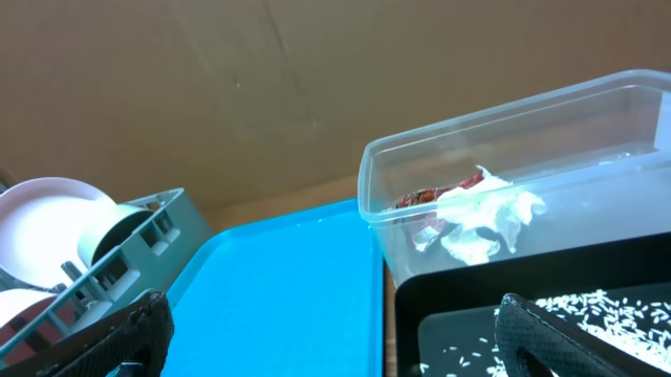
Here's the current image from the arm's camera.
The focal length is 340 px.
I want the depth gap: how far behind the spot at <358, 312> is the spot at <216, 134>? (Unit: inches) A rough figure will do.
About 12 in.

How far does the spot at <300, 92> lie from the point of view of this shot? (Unit: inches) A rough figure will do.
I'd say 23 in.

Could you work out the distance between the spot at <358, 312> and the spot at <216, 134>? (Unit: inches) A rough figure will do.
It comes to 18 in.

Is it the spot at <221, 192> or the spot at <432, 310> that's closer to the camera?
The spot at <432, 310>, I think.

camera to the spot at <463, 333> longer than camera to the spot at <96, 160>? Return a boolean.
false

Not the pixel distance, the real one: how far is the spot at <221, 192> from the spot at <96, 160>? (Unit: inches) A rough figure will do.
approx 11 in

